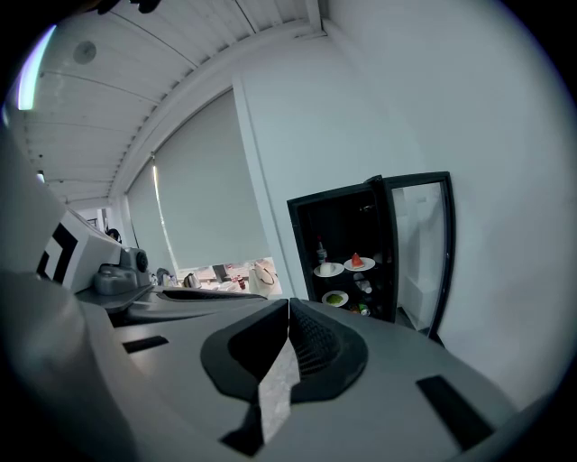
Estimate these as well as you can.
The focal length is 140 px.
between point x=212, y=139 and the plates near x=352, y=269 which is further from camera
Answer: point x=212, y=139
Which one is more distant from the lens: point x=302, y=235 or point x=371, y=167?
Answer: point x=371, y=167
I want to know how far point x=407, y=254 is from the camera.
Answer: 75.8 centimeters
